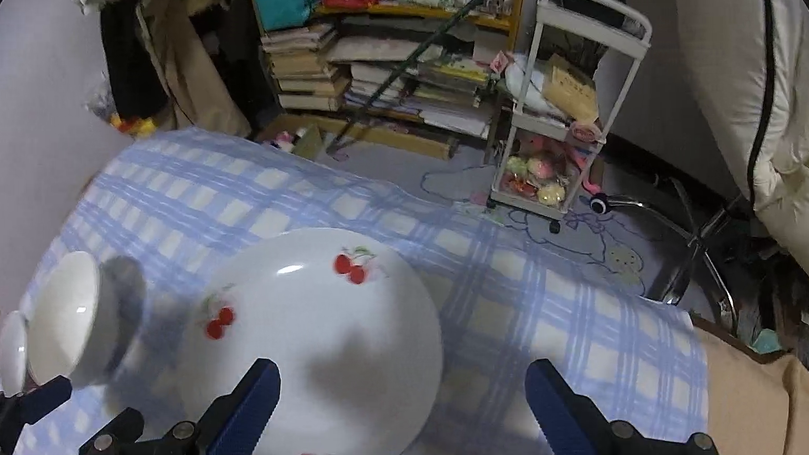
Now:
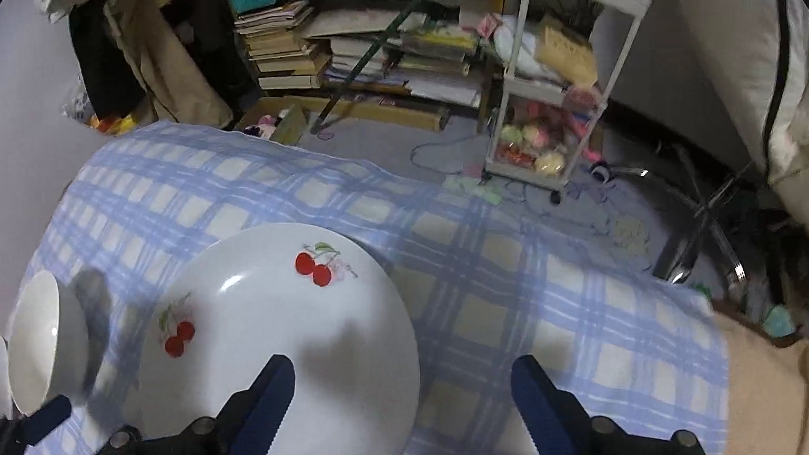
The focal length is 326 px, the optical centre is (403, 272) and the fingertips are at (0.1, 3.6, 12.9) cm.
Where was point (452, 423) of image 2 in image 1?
[465, 403]
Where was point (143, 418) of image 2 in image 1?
[179, 395]
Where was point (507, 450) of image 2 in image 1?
[512, 429]
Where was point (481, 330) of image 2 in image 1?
[490, 326]
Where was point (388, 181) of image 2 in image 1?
[409, 201]
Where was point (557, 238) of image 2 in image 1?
[555, 258]
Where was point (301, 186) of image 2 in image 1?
[336, 200]
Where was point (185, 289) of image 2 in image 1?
[229, 278]
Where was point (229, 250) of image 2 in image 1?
[273, 248]
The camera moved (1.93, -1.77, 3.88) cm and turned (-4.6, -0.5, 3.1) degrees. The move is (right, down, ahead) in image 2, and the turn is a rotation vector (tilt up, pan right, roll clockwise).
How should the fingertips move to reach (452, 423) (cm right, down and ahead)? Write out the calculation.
In image 1: (465, 403)
Lens distortion: small
With the camera's turn undone = (465, 403) rotated by (4.6, 0.5, -3.1) degrees = (472, 370)
Disparity in y = 370 - 423 = -53 px
Pixels from centre = 370 - 272 = 98 px
Depth = (focal length * move down - pixels from centre * move ahead) / disparity = (326 * (-1.77) - 98 * 3.88) / (-53) = (-577.02 - 380.24) / (-53) = -957.26 / (-53) = 18.1 cm
Right of the camera: about 3.0 cm
Down from the camera: about 9.1 cm
Offset = (right, down, depth) - fingertips = (3.0, 9.1, 18.1) - (0.1, 3.6, 12.9) = (2.9, 5.5, 5.2) cm
Would closing now pinch that exact spot? no
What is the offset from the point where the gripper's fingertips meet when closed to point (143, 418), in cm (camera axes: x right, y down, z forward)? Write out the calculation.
In image 1: (179, 395)
Lens distortion: too large to triangulate
Depth by eye: about 14.3 cm
Right of the camera: about -16.8 cm
Down from the camera: about 9.5 cm
Offset = (right, down, depth) - fingertips = (-16.8, 9.5, 14.3) - (0.1, 3.6, 12.9) = (-16.9, 5.9, 1.4) cm
Would closing now pinch that exact spot? no
